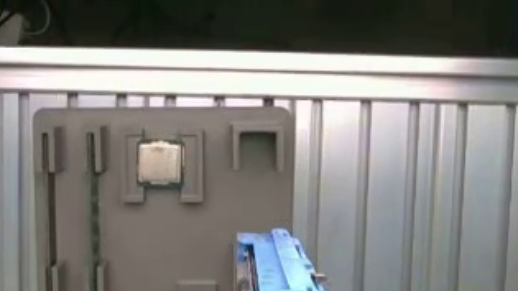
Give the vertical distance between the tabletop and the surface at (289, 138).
0.0 cm.
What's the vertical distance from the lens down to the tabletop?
52.7 cm.
